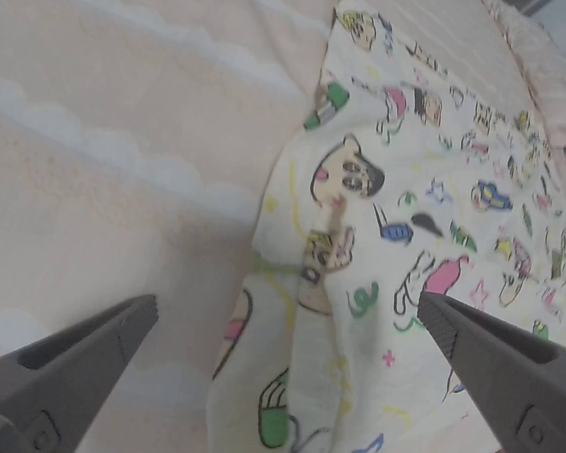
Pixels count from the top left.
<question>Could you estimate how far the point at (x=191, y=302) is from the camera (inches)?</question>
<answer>Approximately 4.1 inches</answer>
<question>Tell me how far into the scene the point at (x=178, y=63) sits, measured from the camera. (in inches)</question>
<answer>Approximately 4.7 inches</answer>
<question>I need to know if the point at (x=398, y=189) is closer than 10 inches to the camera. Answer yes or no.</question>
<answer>Yes</answer>
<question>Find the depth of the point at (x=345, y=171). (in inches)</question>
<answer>Approximately 5.7 inches</answer>
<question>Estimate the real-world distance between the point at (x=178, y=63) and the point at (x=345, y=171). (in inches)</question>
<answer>Approximately 4.1 inches</answer>
